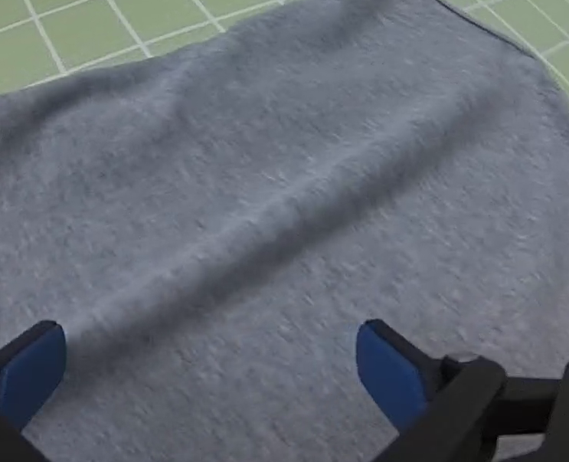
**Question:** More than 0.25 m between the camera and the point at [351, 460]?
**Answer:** No.

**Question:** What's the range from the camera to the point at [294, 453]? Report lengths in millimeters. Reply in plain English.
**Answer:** The point at [294, 453] sits 166 mm from the camera.

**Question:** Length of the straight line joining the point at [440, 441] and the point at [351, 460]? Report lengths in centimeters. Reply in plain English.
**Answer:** From the point at [440, 441] to the point at [351, 460] it is 10.4 cm.

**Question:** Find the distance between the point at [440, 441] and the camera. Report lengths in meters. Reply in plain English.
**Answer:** From the lens, the point at [440, 441] is about 0.073 m away.

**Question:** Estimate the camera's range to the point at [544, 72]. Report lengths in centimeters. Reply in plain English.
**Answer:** The camera sees the point at [544, 72] at a depth of 27.7 cm.

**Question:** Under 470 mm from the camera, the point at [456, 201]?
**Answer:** Yes.

